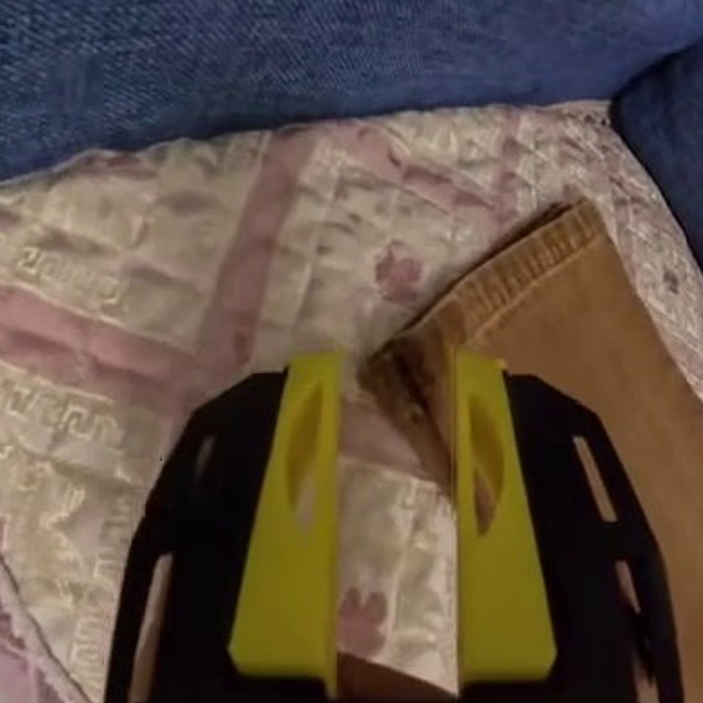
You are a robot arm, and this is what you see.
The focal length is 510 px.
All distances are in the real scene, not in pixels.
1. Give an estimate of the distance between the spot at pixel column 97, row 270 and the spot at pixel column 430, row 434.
It's about 23.8 centimetres.
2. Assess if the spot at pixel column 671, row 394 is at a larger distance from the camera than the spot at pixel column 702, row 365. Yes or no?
no
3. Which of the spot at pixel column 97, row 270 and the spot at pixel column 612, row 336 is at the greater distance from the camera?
It's the spot at pixel column 612, row 336.
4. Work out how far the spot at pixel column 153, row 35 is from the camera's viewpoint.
24.3 centimetres or so.
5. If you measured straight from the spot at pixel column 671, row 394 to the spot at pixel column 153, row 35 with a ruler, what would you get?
They're about 66.5 centimetres apart.
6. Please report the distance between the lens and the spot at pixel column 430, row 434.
34.8 centimetres from the camera.
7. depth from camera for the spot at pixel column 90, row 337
Maybe 27.6 centimetres.
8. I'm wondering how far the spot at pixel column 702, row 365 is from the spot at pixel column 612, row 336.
That's roughly 29.3 centimetres.
